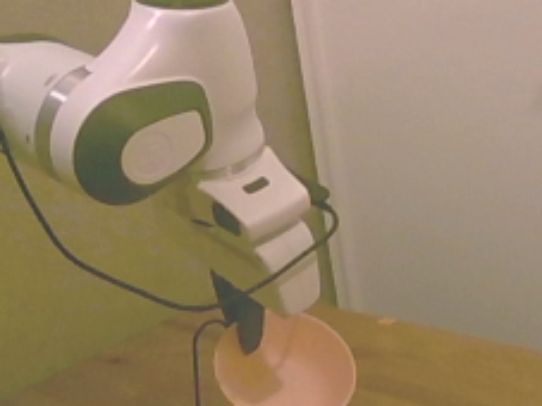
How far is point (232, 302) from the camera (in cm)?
83.5
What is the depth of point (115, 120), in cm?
62.3
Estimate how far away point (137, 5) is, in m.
0.67
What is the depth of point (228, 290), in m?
0.83
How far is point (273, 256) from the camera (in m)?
0.72
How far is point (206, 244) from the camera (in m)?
0.81
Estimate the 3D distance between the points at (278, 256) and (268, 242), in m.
0.01
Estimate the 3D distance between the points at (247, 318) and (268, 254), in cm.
13.8
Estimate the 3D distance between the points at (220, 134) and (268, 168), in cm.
5.4
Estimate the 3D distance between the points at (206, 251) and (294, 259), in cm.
11.8
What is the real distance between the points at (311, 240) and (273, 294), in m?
0.06
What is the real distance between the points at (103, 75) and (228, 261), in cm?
21.3
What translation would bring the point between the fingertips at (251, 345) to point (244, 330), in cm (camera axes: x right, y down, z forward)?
-0.3, -1.8, -2.8
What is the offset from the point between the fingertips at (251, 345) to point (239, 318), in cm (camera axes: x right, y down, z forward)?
-0.6, -2.9, -3.2
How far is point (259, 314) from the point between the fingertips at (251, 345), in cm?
4.5
